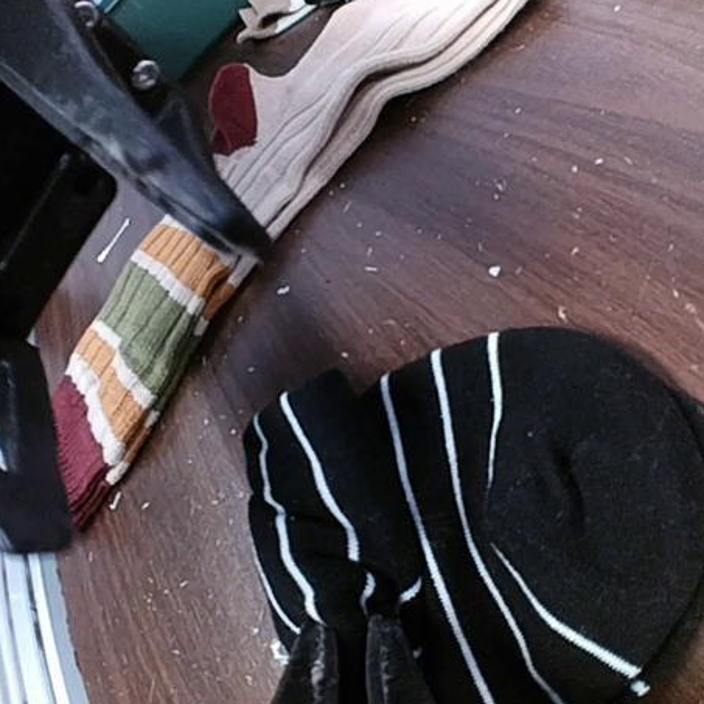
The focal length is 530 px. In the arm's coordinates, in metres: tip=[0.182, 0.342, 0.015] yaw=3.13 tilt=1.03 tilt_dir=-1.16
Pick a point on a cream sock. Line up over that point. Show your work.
Cream sock: pixel (355, 84)
Where the gripper would land: (391, 640)
Gap right in the image ≈ 0.005 m (measured in the arm's xy plane; from this camera angle, the point appears left of the landing spot)
Gap up in the image ≈ 0.169 m
Image right, in the arm's axes = (cos(yaw), sin(yaw)) = (cos(3.13), sin(3.13)) = (-1.000, 0.012)
Image up, in the arm's axes = (-sin(yaw), cos(yaw)) = (-0.012, -1.000)
Move = gap right · image right + gap up · image up = 0.005 · (-1.000, 0.012) + 0.169 · (-0.012, -1.000) = (-0.007, -0.169) m
Target = tip + move = (0.182, 0.342) + (-0.007, -0.169) = (0.175, 0.173) m
Distance to move = √((-0.007)² + (-0.169)²) = 0.169 m
Lined up before moving (within 0.02 m)? 0.169 ≥ 0.02, so no
